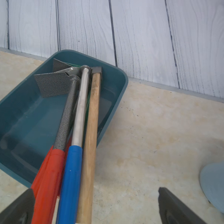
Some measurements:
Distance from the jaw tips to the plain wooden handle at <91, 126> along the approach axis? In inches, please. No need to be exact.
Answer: 6 inches
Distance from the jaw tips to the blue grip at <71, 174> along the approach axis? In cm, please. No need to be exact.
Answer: 7 centimetres
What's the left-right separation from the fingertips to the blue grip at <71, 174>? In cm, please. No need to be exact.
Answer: left: 4 centimetres
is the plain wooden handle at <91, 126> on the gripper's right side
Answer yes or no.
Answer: no
